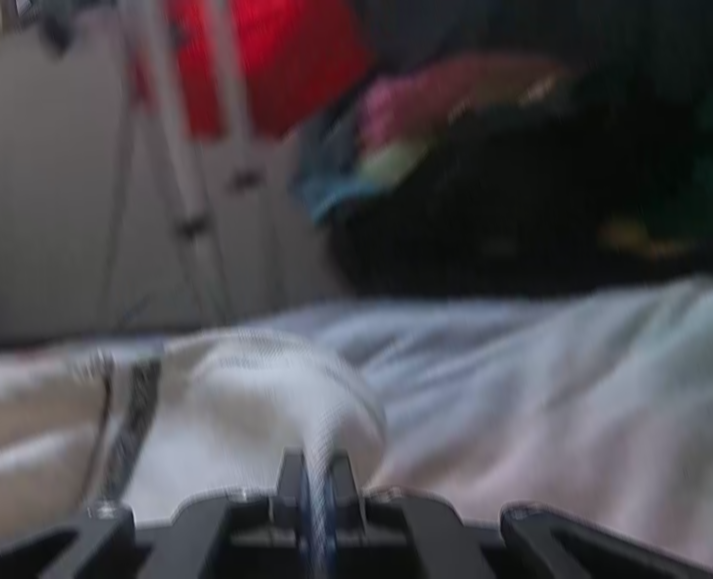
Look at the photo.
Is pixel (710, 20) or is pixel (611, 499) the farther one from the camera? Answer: Pixel (710, 20)
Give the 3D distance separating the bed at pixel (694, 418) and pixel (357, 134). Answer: 89.4 centimetres
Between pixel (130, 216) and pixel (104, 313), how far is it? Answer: 28.1 centimetres
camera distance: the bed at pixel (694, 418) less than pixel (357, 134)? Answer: Yes
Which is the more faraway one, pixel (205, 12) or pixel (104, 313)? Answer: Pixel (104, 313)
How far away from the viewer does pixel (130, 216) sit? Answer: 141.6 centimetres
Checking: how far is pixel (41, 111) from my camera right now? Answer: 132.2 centimetres
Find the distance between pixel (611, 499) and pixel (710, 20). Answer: 131.5 centimetres
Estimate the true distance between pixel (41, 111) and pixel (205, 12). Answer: 67.8 centimetres
